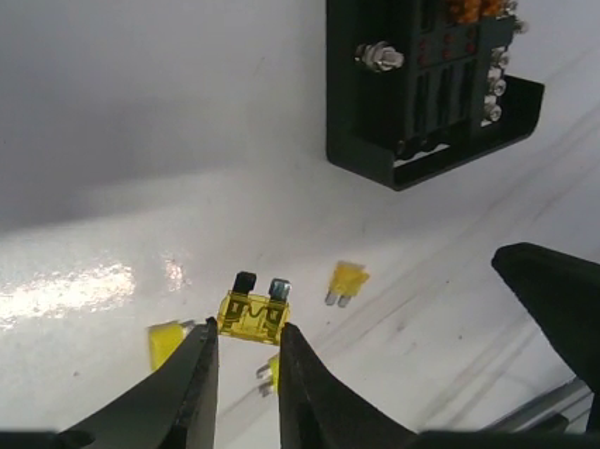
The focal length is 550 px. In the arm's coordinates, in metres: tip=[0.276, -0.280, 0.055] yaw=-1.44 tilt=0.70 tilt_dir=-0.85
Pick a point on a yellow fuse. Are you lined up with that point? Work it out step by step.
Yellow fuse: at (254, 314)
Going straight down, the gripper lands at: (224, 330)
Offset right in the picture ≈ 0.005 m
Offset up in the picture ≈ 0.007 m
Picture right, in the arm's axes = (cos(yaw), sin(yaw)) = (cos(-1.44), sin(-1.44)) = (0.130, -0.991)
Picture up, in the arm's axes = (-sin(yaw), cos(yaw)) = (0.991, 0.130)
Move = offset right × picture right + offset up × picture up = 0.005 × (0.130, -0.991) + 0.007 × (0.991, 0.130) = (0.008, -0.004) m
Target = tip + move = (0.276, -0.280) + (0.008, -0.004) = (0.284, -0.284) m
Distance to move = √(0.008² + (-0.004)²) = 0.009 m
Lined up (within 0.02 m)? 0.009 < 0.02, so yes
